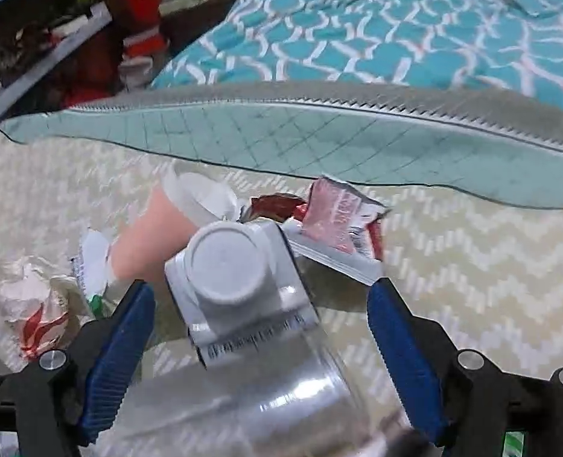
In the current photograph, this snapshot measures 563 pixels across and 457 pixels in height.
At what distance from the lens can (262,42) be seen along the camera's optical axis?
1.981 ft

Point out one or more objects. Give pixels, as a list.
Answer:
- clear plastic bottle [253, 399]

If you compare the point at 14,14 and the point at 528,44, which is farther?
the point at 14,14

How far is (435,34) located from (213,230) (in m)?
0.588

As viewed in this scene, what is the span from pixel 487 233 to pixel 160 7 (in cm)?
190.3

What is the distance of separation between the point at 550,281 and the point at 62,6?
1949mm

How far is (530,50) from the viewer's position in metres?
0.397

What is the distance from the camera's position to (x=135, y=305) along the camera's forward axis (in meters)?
0.100

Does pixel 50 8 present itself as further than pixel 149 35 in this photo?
No

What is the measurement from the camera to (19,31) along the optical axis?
1099 millimetres

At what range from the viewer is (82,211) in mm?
351

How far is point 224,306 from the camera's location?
0.414 ft

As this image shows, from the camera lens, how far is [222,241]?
0.399 feet

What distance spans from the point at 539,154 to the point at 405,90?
0.507ft

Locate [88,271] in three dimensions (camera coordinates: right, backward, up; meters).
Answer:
(-0.118, -0.206, -0.028)

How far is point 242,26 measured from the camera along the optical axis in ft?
2.256

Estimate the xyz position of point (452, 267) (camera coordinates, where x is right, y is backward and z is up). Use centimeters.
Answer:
(11.4, -23.0, -2.8)

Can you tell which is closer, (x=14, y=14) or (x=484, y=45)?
(x=484, y=45)
